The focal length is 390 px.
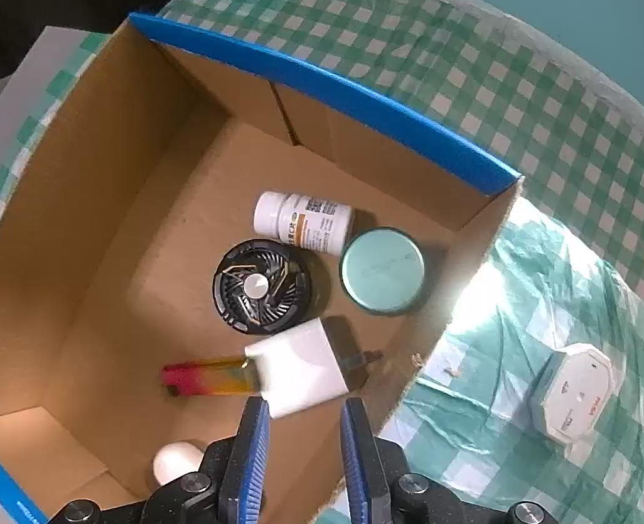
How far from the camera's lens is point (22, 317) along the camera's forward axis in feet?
0.691

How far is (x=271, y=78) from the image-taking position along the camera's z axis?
17.7 cm

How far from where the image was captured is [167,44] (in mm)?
193

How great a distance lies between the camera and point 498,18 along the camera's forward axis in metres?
0.583

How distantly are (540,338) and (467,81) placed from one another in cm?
53.7

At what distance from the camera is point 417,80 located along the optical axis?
0.606 metres

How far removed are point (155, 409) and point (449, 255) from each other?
23.1 cm

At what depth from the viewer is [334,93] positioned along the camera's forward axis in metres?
0.162

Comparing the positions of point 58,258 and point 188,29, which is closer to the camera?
point 188,29

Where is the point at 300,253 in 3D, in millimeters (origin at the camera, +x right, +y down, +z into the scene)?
(-14, -6, 255)

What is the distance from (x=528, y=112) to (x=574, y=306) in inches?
20.13

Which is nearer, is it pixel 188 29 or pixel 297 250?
pixel 188 29

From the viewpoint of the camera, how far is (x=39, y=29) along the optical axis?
0.668 metres

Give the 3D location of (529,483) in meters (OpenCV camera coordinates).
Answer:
(0.154, 0.153, 0.217)

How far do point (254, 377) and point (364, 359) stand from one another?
0.233 feet

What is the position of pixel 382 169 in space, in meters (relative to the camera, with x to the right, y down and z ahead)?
(0.035, -0.054, 0.218)

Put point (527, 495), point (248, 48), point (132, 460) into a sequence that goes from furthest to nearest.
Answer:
point (132, 460)
point (527, 495)
point (248, 48)

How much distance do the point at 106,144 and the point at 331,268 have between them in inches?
6.81

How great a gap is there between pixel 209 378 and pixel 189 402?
0.113 feet

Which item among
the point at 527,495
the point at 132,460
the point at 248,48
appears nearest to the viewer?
the point at 248,48

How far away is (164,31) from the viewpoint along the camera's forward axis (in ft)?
0.575

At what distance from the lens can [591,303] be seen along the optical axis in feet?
0.752

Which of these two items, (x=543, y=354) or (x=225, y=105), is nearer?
(x=543, y=354)
